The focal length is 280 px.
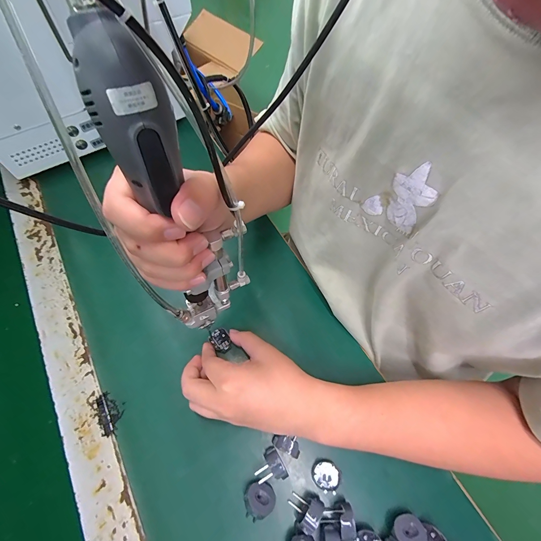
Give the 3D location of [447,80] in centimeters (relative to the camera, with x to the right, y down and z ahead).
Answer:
(10.8, -11.6, 17.3)

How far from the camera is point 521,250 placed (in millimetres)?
179

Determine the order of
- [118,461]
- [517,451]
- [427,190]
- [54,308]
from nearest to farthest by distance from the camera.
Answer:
[427,190] < [517,451] < [118,461] < [54,308]

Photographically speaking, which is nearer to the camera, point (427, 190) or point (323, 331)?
point (427, 190)

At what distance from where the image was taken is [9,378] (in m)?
0.35

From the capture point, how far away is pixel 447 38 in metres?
0.17

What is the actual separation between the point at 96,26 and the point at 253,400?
27.9 cm

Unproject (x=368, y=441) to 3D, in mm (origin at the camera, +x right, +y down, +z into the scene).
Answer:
(93, 163, 270)

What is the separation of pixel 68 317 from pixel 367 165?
39.5cm

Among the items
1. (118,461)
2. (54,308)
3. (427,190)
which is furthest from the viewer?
(54,308)

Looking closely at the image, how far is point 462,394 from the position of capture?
0.930ft

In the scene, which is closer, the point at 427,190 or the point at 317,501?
the point at 427,190

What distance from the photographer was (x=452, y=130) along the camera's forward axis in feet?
0.59

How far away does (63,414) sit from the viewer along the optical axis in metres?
0.32

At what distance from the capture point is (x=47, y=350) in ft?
1.14

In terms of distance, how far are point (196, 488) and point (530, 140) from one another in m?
0.40

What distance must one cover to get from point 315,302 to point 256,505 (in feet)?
0.76

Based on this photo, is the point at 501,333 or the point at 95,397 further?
the point at 95,397

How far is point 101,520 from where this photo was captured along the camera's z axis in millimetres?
277

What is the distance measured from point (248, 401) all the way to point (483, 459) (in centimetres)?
22.7

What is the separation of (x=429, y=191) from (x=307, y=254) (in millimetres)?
173

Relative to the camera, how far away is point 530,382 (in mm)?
259

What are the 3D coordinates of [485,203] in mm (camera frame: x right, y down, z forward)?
(136, -42, 179)
